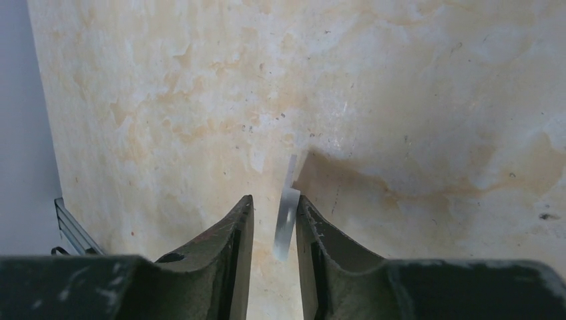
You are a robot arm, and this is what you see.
the spot at pixel (63, 127) camera range: 48 centimetres
the spot at pixel (63, 127)–the spot at pixel (311, 156) distance: 50 centimetres
the spot at pixel (425, 188) camera range: 12 centimetres
the spot at pixel (158, 131) range from camera: 26 centimetres
